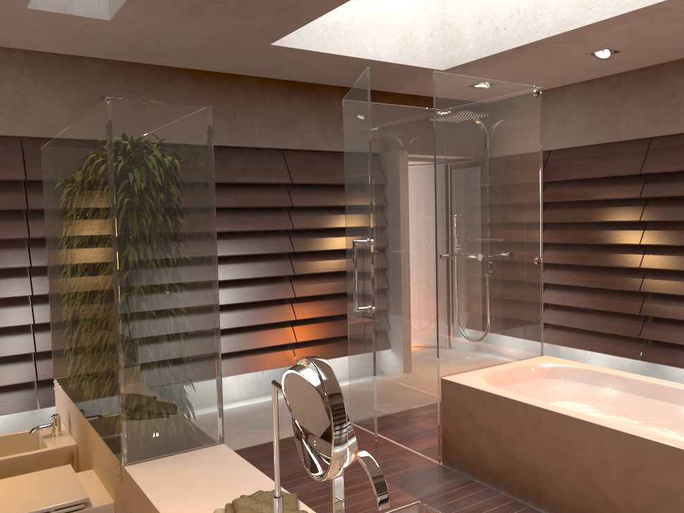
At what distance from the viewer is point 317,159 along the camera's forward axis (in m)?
5.32

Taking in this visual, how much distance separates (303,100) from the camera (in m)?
5.18

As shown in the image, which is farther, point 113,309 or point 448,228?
point 448,228

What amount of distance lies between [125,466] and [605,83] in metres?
4.86

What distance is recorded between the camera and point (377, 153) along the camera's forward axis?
14.0 feet

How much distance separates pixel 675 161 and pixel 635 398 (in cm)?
230

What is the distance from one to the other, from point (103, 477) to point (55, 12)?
232 cm

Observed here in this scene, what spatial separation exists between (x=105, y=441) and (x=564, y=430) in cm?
195

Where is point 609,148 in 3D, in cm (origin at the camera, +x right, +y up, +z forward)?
(229, 93, 530)

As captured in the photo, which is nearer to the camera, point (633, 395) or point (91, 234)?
point (91, 234)

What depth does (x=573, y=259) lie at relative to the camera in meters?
5.52

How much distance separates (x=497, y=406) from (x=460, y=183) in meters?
1.24

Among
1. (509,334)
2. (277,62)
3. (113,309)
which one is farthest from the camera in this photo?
(277,62)

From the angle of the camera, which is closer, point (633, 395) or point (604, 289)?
point (633, 395)

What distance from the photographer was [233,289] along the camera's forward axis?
16.0 feet

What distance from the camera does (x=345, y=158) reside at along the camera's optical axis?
4070 mm

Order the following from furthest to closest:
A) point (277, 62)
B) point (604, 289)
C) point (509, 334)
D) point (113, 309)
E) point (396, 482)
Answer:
point (604, 289) > point (277, 62) > point (509, 334) > point (396, 482) > point (113, 309)

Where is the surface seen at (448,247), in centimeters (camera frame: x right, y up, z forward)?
(60, 5, 348)

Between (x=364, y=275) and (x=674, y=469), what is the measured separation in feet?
5.79

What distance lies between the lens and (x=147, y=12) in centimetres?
319

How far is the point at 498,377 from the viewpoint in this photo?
11.7ft

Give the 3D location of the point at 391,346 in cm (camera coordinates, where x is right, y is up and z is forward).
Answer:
(35, -65, 441)

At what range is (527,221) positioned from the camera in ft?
12.6
